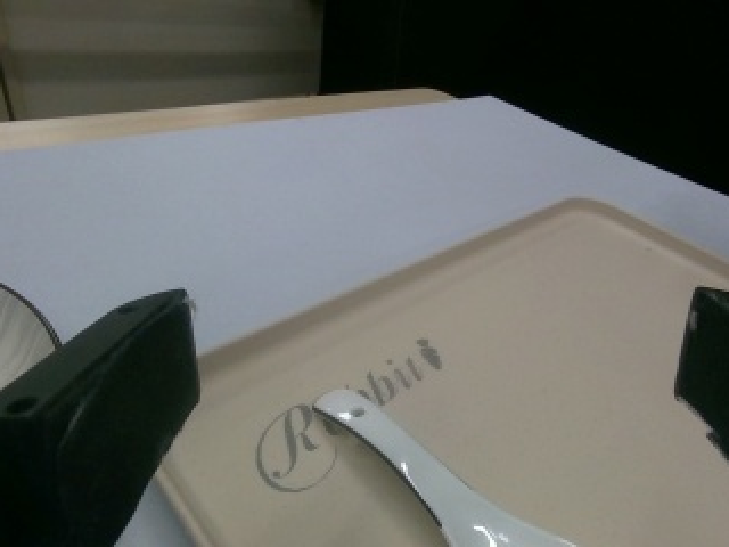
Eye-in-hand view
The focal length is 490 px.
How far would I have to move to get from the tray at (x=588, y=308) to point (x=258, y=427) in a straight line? 20.1 cm
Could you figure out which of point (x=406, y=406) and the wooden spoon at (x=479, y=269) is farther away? not in view
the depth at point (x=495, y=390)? 21.8 cm
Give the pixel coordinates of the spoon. (x=418, y=468)
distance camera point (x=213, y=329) 22.1 cm
